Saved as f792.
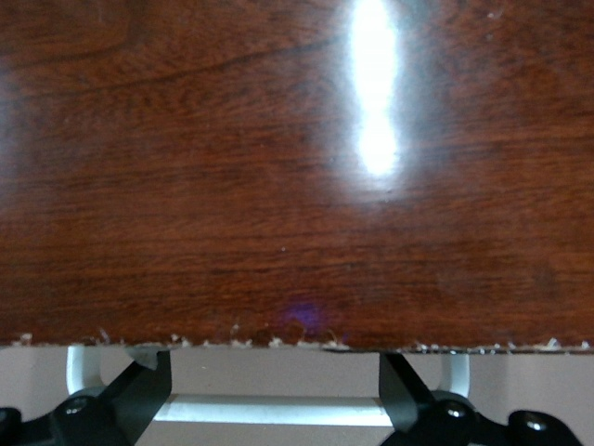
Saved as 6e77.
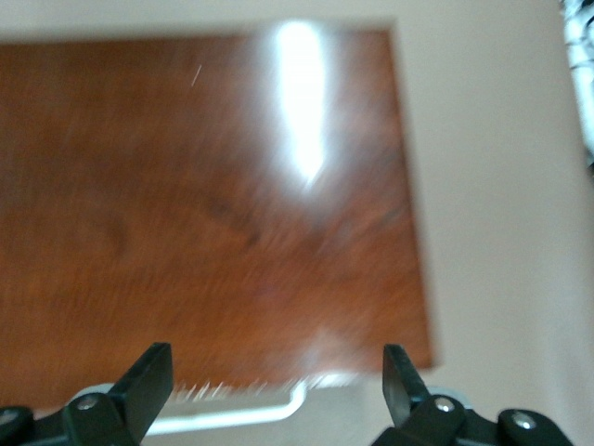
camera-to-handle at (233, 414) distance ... 29.0 centimeters
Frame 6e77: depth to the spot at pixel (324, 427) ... 43.2 centimeters
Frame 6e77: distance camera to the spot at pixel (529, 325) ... 46.4 centimeters
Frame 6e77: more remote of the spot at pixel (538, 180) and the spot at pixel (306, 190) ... the spot at pixel (538, 180)
